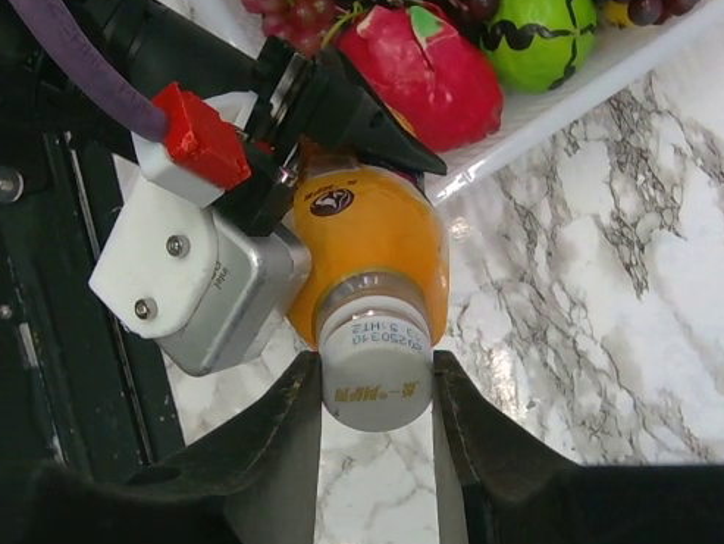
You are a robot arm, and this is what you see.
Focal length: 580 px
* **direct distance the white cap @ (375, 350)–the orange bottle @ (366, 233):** 0.04 metres.
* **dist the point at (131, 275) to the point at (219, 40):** 0.10 metres.
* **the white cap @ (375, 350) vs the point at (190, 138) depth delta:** 0.02 metres.
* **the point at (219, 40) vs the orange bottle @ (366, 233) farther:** The point at (219, 40).
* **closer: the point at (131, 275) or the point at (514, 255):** The point at (131, 275).
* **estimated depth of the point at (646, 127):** 0.43 metres.
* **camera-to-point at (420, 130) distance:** 0.37 metres.
